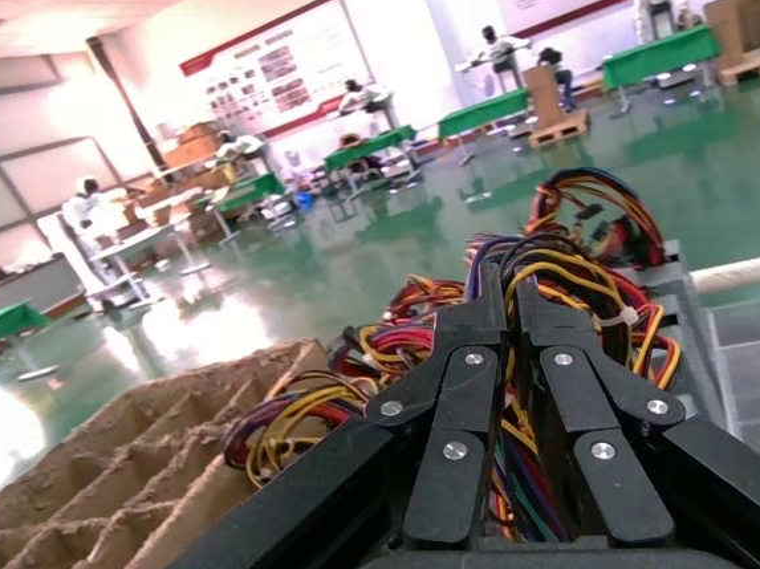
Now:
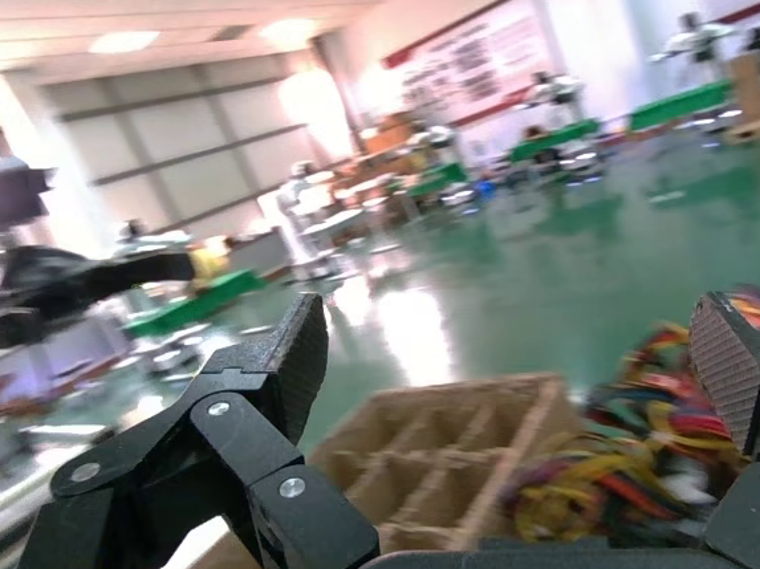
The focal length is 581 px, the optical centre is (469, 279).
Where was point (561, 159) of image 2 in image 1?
[379, 167]
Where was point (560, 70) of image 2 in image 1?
[370, 79]
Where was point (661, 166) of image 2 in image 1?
[474, 170]
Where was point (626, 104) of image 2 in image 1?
[440, 111]
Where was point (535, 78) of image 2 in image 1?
[346, 87]
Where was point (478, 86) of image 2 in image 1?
[288, 95]
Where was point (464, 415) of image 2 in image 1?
[224, 395]
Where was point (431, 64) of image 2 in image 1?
[236, 71]
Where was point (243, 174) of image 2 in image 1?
[9, 194]
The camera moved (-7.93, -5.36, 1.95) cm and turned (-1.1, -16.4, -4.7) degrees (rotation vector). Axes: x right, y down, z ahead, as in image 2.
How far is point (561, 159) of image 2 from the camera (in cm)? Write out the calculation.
In image 1: (379, 167)
Lens distortion: small
Without the rotation = (379, 167) rotated by (1.1, 16.4, 4.7) degrees = (556, 155)
Parallax in x = 556 - 561 = -5 px, too small to triangulate
Depth ≈ 800.0 cm
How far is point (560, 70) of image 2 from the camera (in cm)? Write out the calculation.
In image 1: (370, 79)
Lens distortion: small
Without the rotation = (370, 79) rotated by (1.1, 16.4, 4.7) degrees = (555, 66)
Parallax in x = 555 - 560 = -5 px, too small to triangulate
Depth ≈ 786.7 cm
